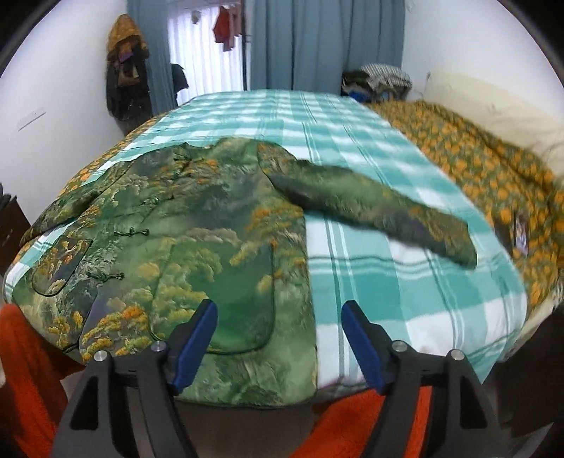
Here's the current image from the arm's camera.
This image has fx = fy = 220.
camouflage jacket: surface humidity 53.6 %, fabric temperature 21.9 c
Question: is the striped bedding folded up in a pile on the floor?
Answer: no, it's spread out flat over the bed.

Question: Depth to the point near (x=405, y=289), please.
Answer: 244 millimetres.

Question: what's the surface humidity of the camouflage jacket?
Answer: 53.6 %

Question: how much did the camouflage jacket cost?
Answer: can't tell from the photo

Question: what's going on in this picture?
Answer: a camouflage jacket is laid out on a bed with green and white striped bedding, with black gripper fingers in the foreground and curtains and hanging clothes in the background.

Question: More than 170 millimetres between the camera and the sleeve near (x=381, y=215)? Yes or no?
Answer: Yes.

